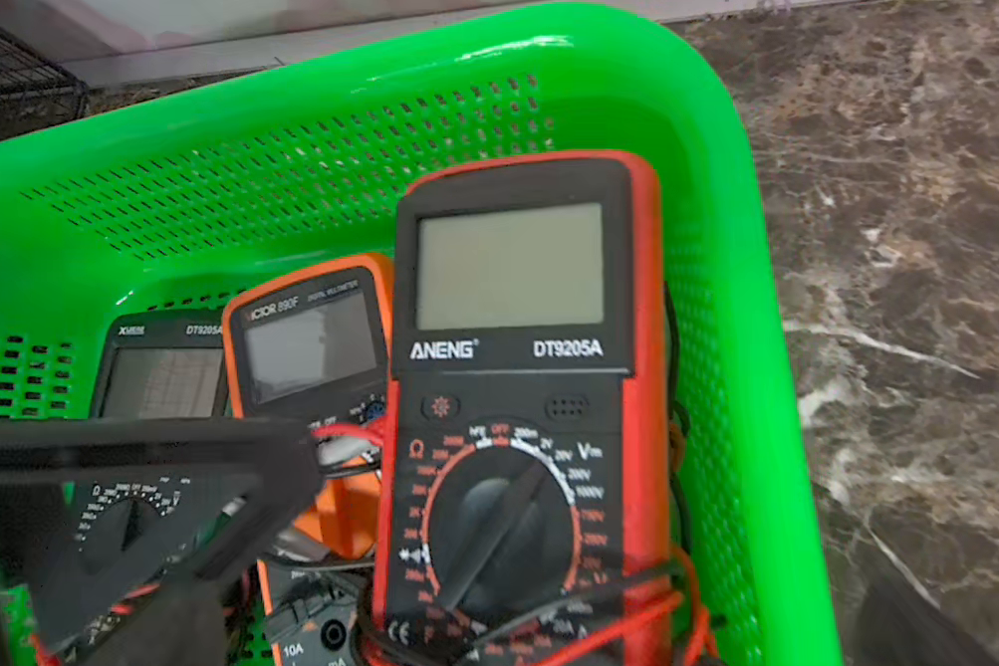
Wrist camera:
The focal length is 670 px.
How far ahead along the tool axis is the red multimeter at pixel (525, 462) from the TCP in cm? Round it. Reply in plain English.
Counting only the direction the gripper points, the red multimeter at pixel (525, 462) is ahead of the jaw tips by 8 cm.
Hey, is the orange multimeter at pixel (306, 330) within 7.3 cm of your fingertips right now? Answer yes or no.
No
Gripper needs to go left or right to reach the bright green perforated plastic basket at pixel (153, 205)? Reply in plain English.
In the photo, the bright green perforated plastic basket at pixel (153, 205) is found to the left of the gripper.
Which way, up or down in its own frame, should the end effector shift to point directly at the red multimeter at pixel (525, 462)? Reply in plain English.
For pointing at the red multimeter at pixel (525, 462), the required vertical shift in the gripper's frame is down.
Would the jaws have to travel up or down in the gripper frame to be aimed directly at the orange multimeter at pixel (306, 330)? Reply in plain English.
In the tool frame, the vertical direction toward the orange multimeter at pixel (306, 330) is down.
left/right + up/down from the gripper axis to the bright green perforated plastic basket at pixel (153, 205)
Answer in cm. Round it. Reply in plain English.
Aligning the claw with the bright green perforated plastic basket at pixel (153, 205) in the gripper frame takes 18 cm left and 4 cm down.
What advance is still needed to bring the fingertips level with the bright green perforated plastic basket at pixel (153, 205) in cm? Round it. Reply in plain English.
The remaining forward travel before the fingers are even with the bright green perforated plastic basket at pixel (153, 205) is 22 cm.
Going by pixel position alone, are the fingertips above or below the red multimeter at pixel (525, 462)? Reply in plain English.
In the 2D image, the fingertips are below the red multimeter at pixel (525, 462).
